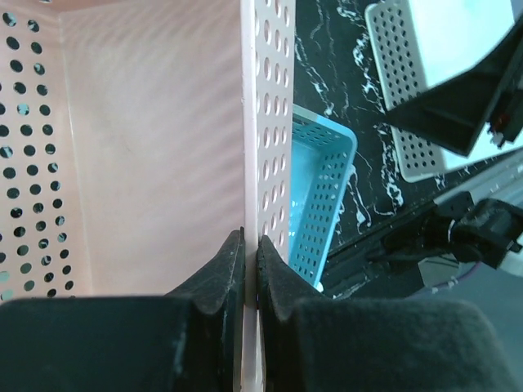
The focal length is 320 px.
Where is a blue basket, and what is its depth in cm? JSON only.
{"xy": [324, 144], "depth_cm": 45.6}
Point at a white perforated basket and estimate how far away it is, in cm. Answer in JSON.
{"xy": [426, 42], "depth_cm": 44.1}
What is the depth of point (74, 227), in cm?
26.3
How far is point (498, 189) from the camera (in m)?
0.598
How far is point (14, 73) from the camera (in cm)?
21.0
